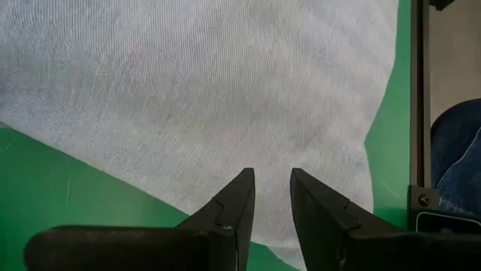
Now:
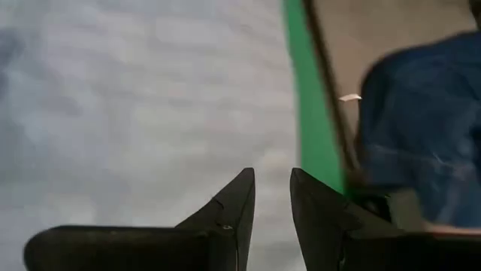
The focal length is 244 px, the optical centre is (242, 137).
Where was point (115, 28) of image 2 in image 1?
out of view
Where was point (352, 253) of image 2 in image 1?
on the gripper
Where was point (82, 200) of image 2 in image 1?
[116, 97]
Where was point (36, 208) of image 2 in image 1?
[70, 86]
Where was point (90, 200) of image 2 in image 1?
[124, 100]
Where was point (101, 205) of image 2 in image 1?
[133, 109]
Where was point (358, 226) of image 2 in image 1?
on the gripper
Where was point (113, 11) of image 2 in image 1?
out of view
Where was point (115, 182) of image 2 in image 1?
[156, 91]
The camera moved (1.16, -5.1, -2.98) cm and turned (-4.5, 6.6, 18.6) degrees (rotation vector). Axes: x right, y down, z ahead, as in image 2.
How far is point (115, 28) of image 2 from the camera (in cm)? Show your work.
In image 1: out of view, so can't triangulate
Depth ≈ 20.5 cm
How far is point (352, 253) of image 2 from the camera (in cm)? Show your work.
In image 1: it moves with the camera, so can't triangulate
Depth ≈ 5.3 cm
